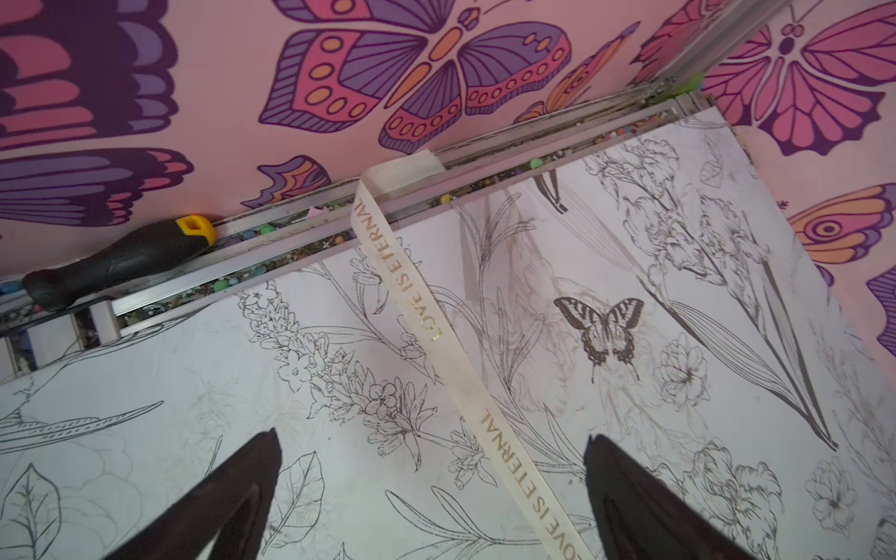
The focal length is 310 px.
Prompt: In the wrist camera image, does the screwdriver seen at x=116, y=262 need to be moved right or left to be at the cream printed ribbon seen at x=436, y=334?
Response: right

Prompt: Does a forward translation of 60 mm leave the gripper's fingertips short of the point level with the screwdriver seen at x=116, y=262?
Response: yes

